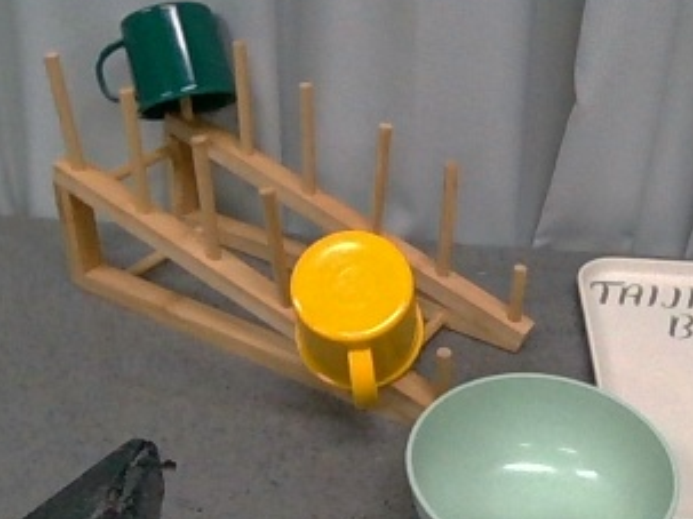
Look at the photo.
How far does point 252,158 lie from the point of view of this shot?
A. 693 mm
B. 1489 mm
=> A. 693 mm
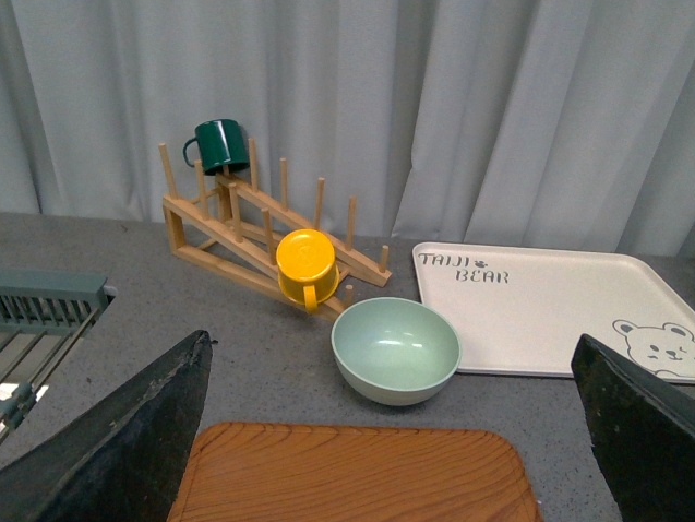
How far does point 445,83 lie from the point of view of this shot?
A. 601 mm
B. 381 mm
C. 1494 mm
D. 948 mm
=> A. 601 mm
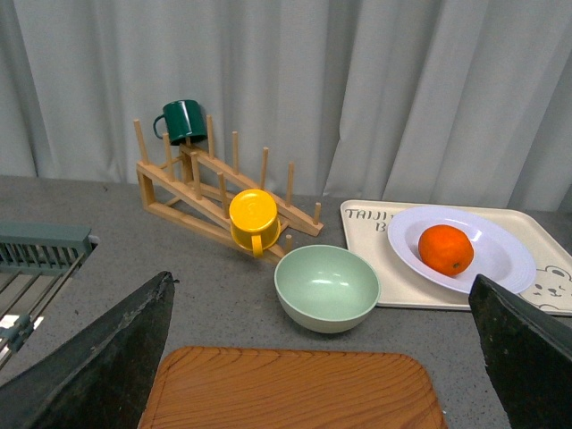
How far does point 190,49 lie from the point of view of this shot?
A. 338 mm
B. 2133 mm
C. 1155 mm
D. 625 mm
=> D. 625 mm
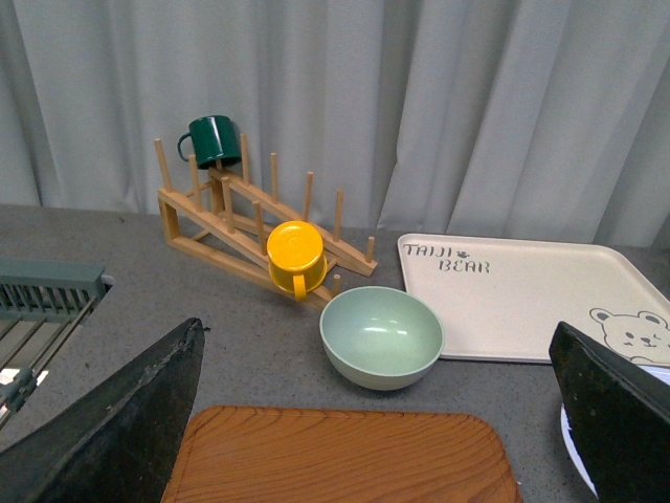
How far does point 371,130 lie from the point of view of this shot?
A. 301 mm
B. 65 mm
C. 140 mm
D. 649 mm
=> D. 649 mm
